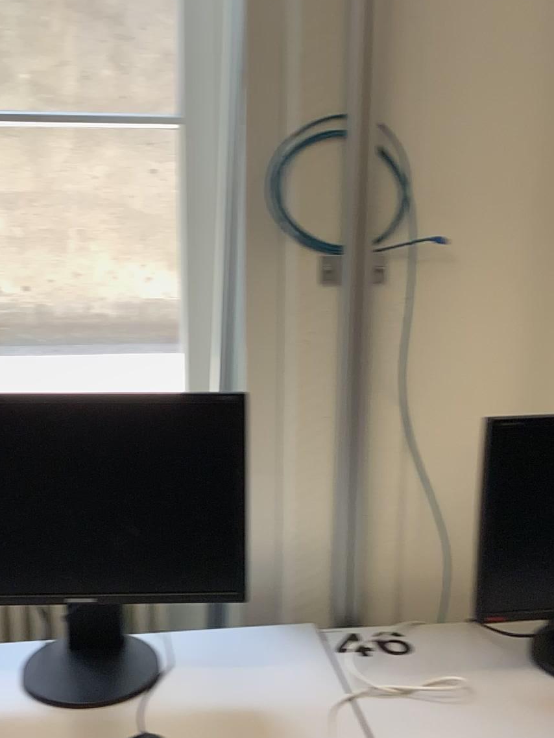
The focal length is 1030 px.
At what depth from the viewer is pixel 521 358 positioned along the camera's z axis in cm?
210

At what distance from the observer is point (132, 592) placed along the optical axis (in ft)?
5.67

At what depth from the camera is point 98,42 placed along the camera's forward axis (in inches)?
164

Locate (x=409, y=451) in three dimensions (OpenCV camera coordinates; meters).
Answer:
(0.27, 0.17, 2.09)

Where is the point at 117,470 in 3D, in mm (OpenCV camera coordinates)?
(-263, 168, 1699)

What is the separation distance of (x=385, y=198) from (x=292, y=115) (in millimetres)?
231

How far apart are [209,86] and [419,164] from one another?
0.61 metres

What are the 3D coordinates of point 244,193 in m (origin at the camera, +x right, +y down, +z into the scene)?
(-0.06, -0.33, 1.96)

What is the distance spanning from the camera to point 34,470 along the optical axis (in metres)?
1.69

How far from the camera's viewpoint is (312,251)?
77.5 inches

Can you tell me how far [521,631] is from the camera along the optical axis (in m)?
1.99

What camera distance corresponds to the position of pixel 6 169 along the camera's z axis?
4246 millimetres

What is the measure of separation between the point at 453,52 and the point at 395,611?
3.64 feet

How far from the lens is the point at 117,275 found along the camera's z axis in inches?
169

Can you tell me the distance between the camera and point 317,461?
204 cm
